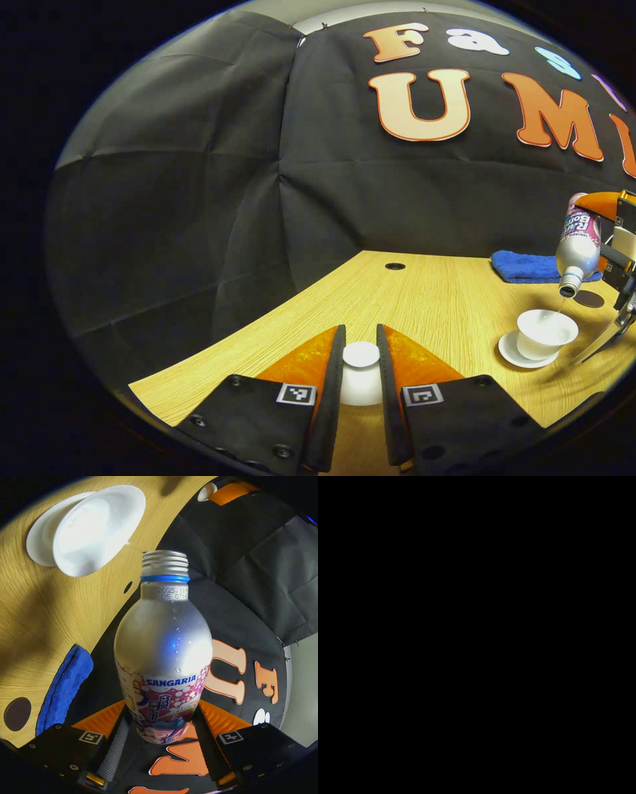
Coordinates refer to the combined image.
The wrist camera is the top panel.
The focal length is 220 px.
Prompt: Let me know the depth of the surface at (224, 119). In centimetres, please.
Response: Looks like 44.4 cm.

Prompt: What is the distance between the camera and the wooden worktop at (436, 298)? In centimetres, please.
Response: Maybe 34.4 cm.

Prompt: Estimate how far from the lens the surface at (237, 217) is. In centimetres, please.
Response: Depth: 56.2 cm.

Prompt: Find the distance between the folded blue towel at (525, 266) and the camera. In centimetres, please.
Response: It's 32.8 cm away.

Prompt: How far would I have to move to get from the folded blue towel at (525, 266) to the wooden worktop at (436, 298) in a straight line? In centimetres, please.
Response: Estimated: 28.5 cm.

